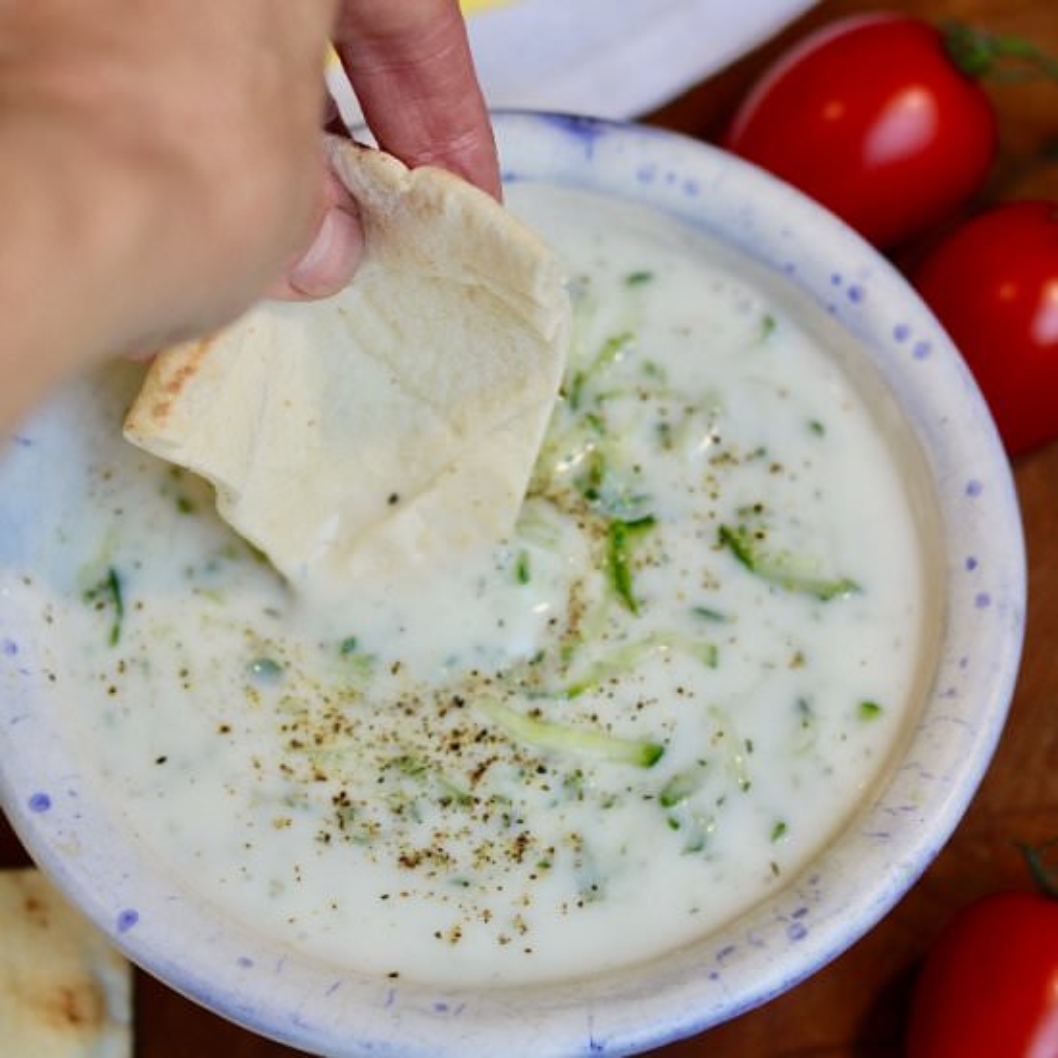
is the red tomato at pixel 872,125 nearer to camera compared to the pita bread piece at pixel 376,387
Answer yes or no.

No

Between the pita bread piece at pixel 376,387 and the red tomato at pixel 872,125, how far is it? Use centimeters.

Approx. 11.1 cm

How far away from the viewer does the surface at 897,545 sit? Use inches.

Approx. 16.0 in

